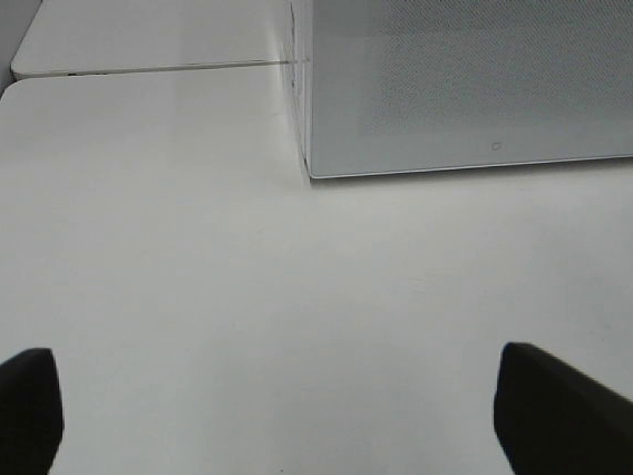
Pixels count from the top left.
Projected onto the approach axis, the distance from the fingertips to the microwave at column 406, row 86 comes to 35.5cm.
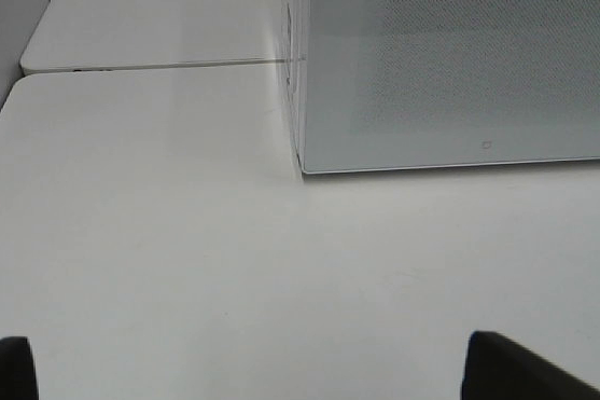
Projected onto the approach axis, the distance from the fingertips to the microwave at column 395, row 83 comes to 35.0cm.
